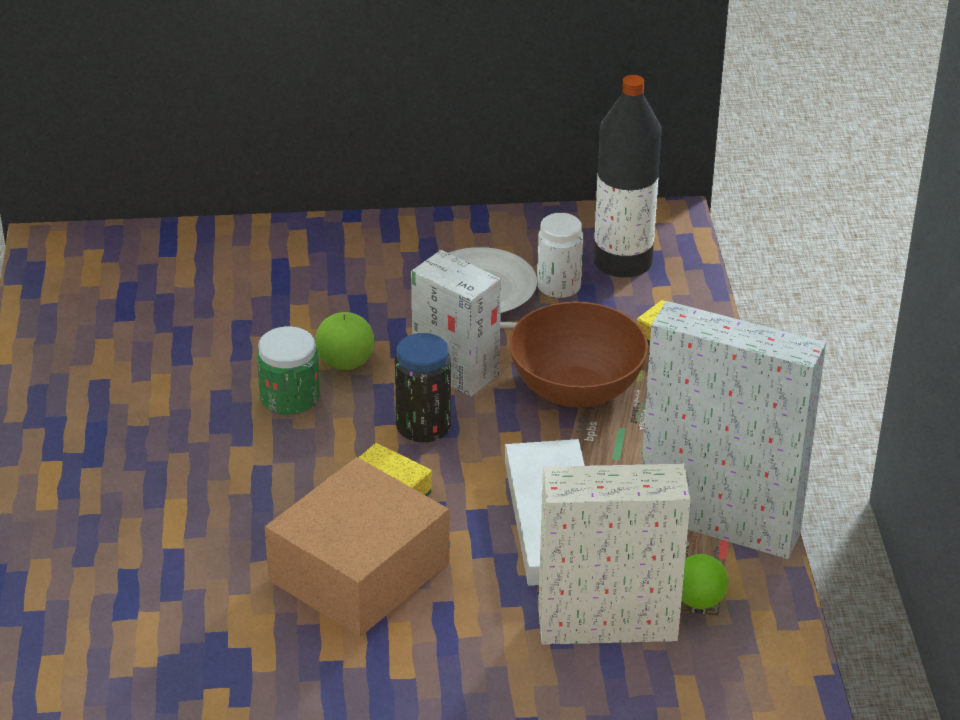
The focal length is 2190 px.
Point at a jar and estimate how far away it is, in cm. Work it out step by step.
Pixel: (288, 370)
Edges: (286, 327), (290, 414)
Span in the image = √((290 - 286)² + (414 - 327)²) = 87 px
Real span ≈ 11.8 cm
Depth = focal length × real span / span in the image = 2190 × 11.8 / 87 = 297.0 cm
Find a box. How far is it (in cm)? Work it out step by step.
Pixel: (460, 316)
Edges: (456, 257), (456, 389)
Span in the image = 389 - 257 = 132 px
Real span ≈ 18.5 cm
Depth = focal length × real span / span in the image = 2190 × 18.5 / 132 = 306.9 cm
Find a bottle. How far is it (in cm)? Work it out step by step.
Pixel: (627, 184)
Edges: (598, 174), (657, 178)
Span in the image = √((657 - 598)² + (178 - 174)²) = 59 px
Real span ≈ 8.4 cm
Depth = focal length × real span / span in the image = 2190 × 8.4 / 59 = 311.8 cm
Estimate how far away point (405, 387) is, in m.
2.881
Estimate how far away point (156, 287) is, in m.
3.206
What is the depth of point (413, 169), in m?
3.327
